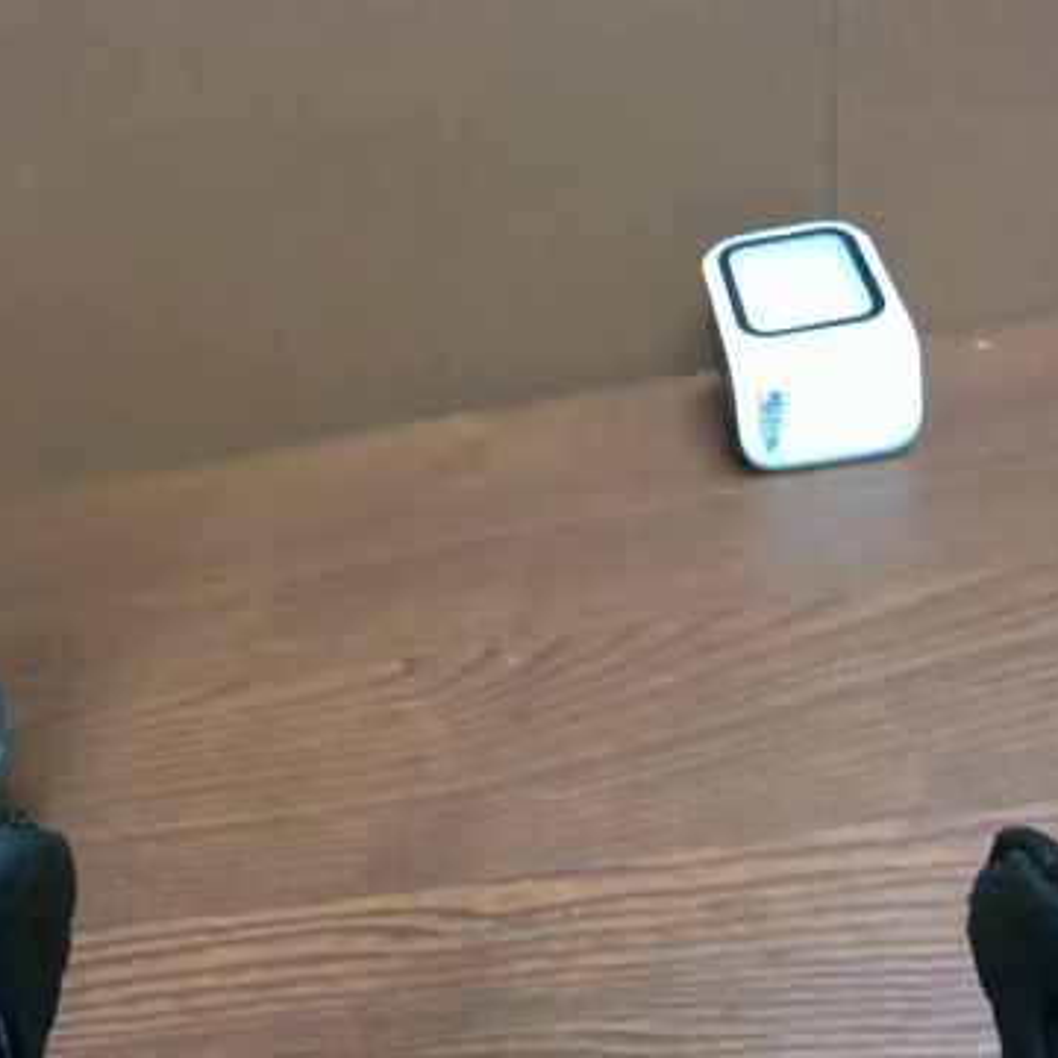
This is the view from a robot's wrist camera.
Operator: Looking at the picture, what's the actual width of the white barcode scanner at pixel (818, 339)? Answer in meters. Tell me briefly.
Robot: Edge to edge, the white barcode scanner at pixel (818, 339) spans 0.090 meters.
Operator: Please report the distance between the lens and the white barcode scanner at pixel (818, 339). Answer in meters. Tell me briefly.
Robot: The white barcode scanner at pixel (818, 339) sits 0.460 meters from the camera.
